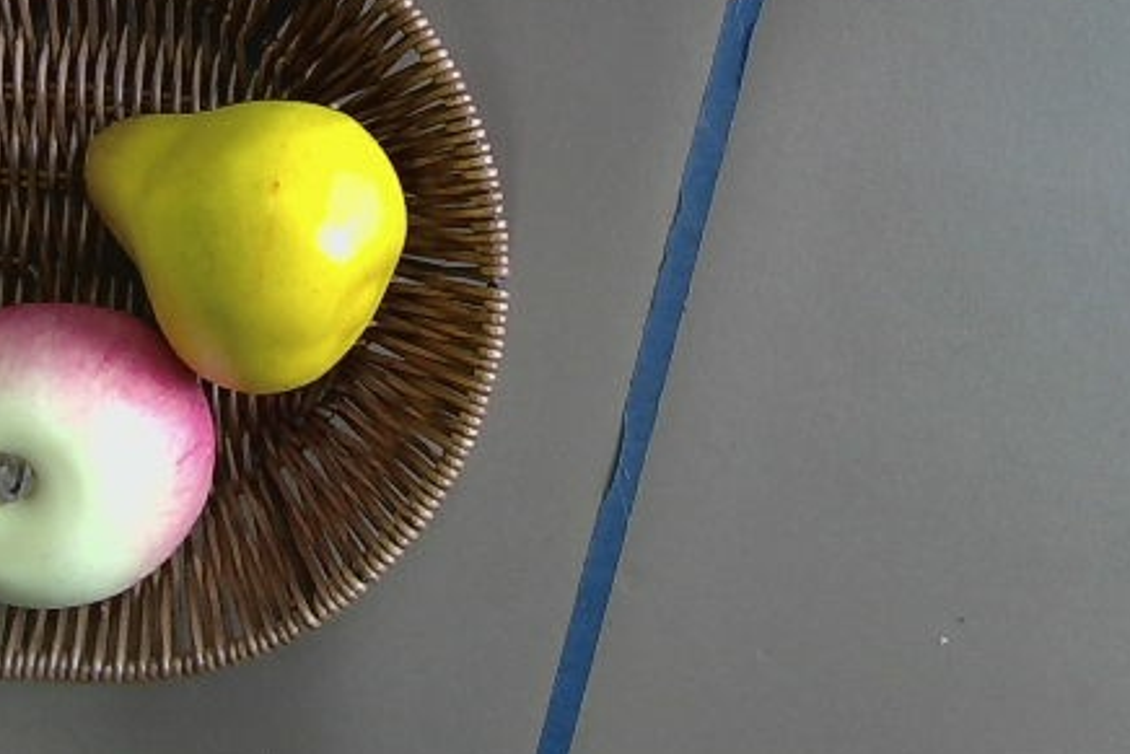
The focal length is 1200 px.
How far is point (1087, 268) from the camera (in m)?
0.362
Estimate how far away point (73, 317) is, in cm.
31.6
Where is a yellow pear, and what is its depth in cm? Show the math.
Pixel: (257, 213)
Opposite edges: (204, 113), (338, 359)
Size in pixels = sqrt((338 - 204)^2 + (359 - 113)^2) = 280 px
Actual size ≈ 7.0 cm
Depth = focal length * actual size / size in pixels = 1200 * 7.0 / 280 = 30.0 cm
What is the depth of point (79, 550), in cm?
29.7
